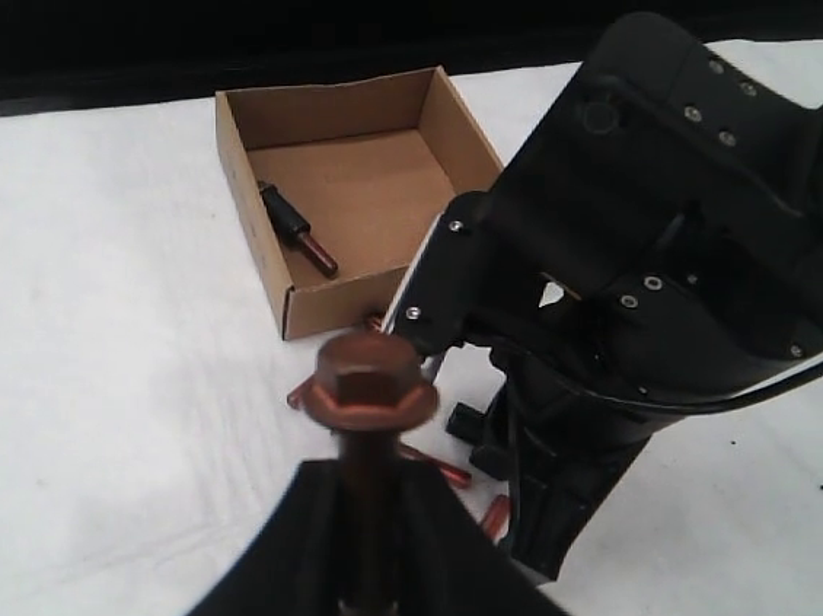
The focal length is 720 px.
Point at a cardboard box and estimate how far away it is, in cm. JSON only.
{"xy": [369, 156], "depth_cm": 48.7}
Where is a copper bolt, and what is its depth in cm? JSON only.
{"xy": [495, 517], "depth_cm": 35.5}
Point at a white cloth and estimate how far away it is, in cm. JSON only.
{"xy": [98, 437], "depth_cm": 35.4}
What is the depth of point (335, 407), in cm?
10.0
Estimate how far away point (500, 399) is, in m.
0.332
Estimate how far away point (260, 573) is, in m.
0.082
